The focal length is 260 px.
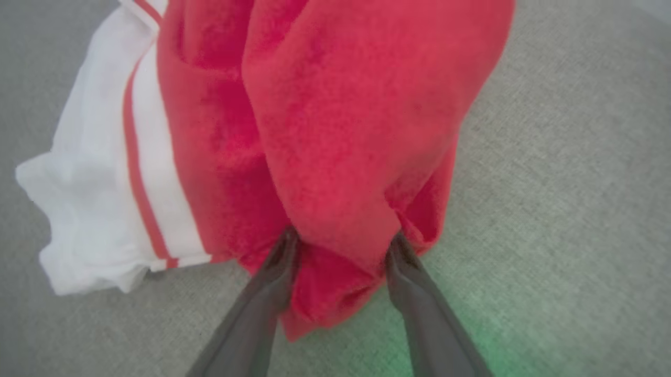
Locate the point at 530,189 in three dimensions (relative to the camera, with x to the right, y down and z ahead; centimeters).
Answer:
(8.8, 0.1, 11.3)

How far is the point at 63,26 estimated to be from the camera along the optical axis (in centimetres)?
15.9

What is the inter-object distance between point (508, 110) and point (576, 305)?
9.2cm

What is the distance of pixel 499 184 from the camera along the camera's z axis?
0.374ft

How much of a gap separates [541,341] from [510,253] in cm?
3.2

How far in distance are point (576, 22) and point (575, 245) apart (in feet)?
0.515

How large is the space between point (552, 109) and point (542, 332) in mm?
108

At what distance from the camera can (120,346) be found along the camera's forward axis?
101 millimetres

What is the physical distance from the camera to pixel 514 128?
4.94 inches

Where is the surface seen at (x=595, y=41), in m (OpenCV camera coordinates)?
(0.165, -0.092, 0.153)

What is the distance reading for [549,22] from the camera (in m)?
0.159

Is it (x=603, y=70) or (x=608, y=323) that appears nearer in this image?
(x=608, y=323)

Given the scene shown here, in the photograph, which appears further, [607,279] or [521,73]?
[521,73]

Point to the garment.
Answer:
(325,130)

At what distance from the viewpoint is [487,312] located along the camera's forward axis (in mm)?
94

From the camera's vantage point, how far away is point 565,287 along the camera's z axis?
0.319 ft

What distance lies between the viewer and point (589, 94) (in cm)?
13.6
